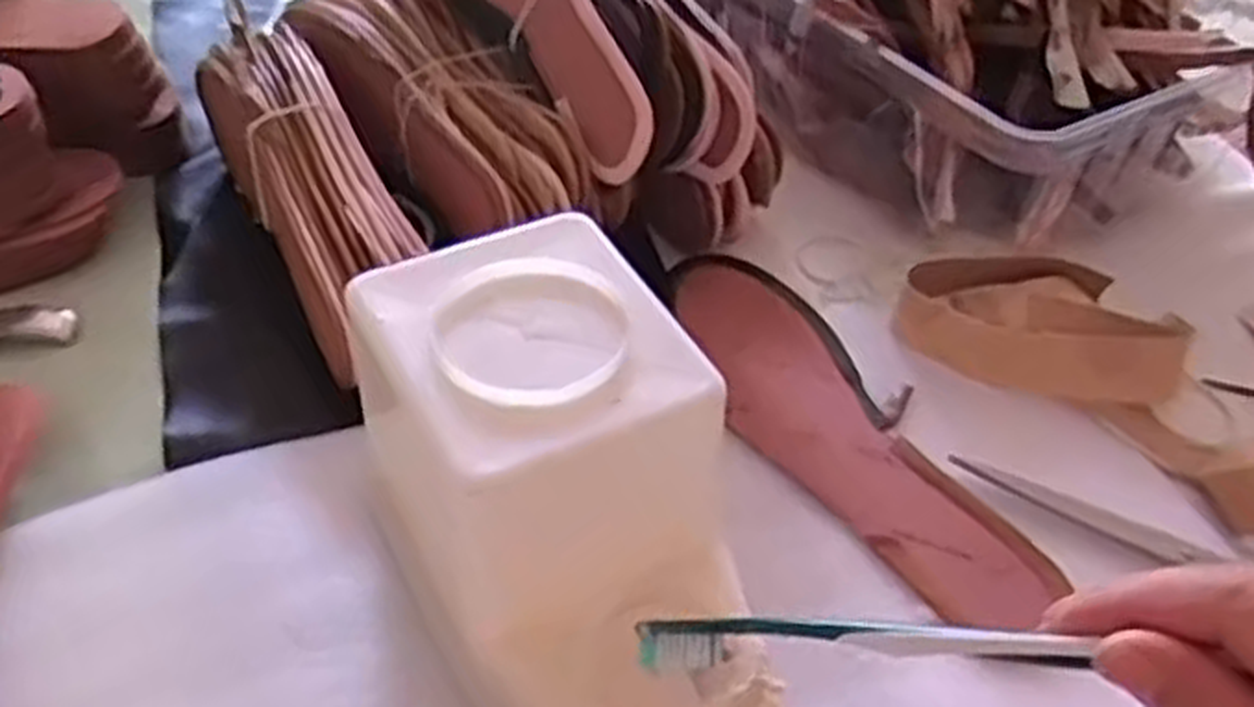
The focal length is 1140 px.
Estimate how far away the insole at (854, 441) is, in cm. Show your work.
Edges: (669, 272), (1044, 609)
True span ~ 22.7 cm
Span in the image = sqrt((1044 - 669)**2 + (609 - 272)**2) = 504 px
Depth = focal length * true span / span in the image = 1140 * 22.7 / 504 = 51.3 cm
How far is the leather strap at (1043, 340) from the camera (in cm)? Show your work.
Edges: (899, 295), (1186, 356)
True span ~ 14.1 cm
Span in the image = sqrt((1186 - 899)**2 + (356 - 295)**2) = 293 px
Depth = focal length * true span / span in the image = 1140 * 14.1 / 293 = 54.9 cm
